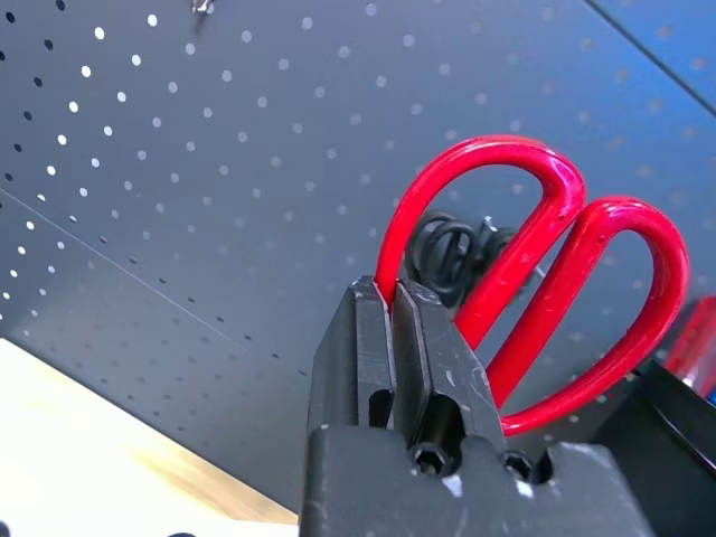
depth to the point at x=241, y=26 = 0.229m
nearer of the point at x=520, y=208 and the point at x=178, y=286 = The point at x=520, y=208
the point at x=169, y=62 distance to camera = 0.243m
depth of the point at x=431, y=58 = 0.222m
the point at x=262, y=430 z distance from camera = 0.351m
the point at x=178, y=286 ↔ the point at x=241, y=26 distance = 0.169m
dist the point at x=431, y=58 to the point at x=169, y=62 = 0.142m
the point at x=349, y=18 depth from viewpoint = 0.219m
